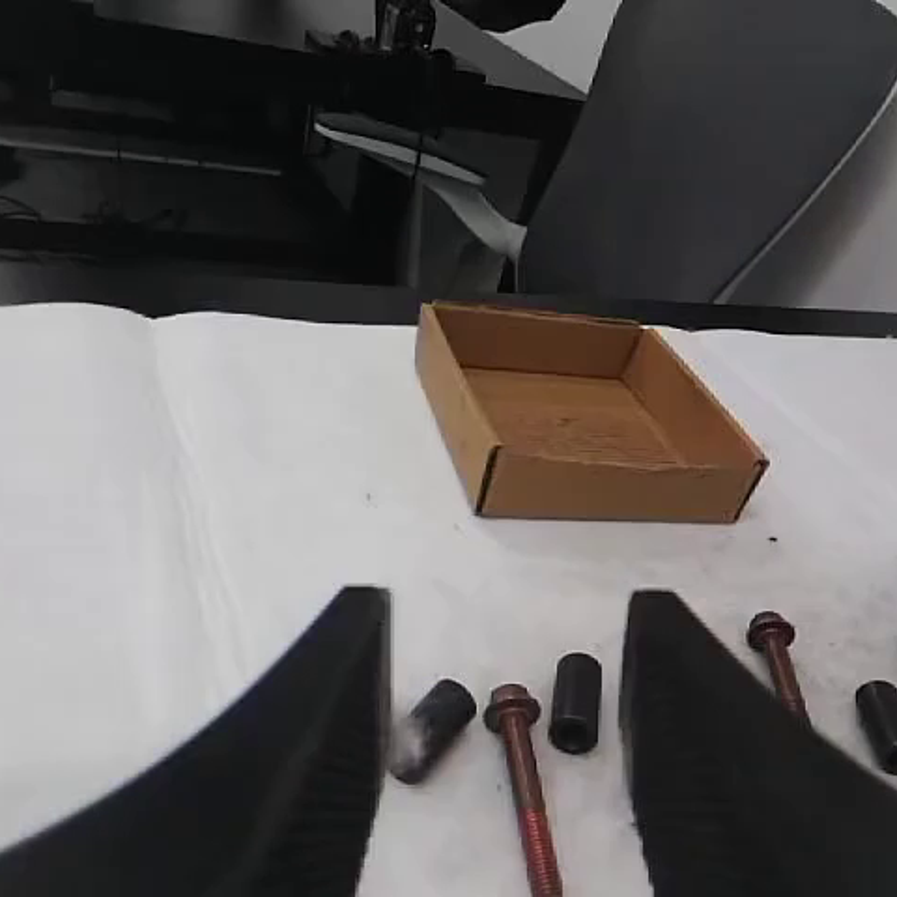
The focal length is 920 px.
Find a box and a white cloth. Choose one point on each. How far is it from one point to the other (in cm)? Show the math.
Box: at (574, 419), depth ≈ 54.2 cm
White cloth: at (137, 499), depth ≈ 38.9 cm
Difference in the image plane ≈ 19.9 cm
Depth difference = 54.2 - 38.9 = 15.3 cm
Straight-line distance = sqrt(difference in the image plane^2 + depth difference^2) = sqrt(19.9^2 + 15.3^2) = 25.1 cm
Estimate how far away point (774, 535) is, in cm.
49.0
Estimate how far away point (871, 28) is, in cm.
96.8
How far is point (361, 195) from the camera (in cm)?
244.7
